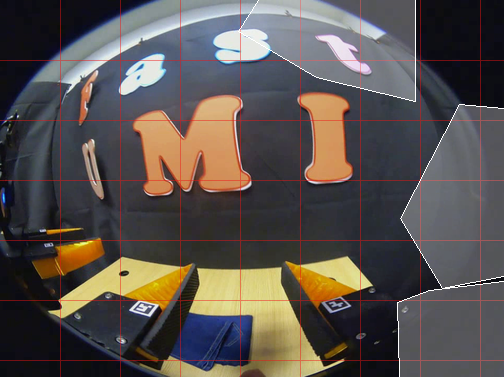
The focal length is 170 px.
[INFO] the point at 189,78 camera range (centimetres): 39.9
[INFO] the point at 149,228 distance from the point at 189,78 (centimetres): 62.6
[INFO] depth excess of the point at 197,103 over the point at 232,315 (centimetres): 7.8
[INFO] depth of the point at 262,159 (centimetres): 45.8
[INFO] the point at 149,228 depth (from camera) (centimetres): 53.5
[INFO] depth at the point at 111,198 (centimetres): 51.2
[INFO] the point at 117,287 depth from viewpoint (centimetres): 38.9
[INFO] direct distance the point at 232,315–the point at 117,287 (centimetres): 49.2
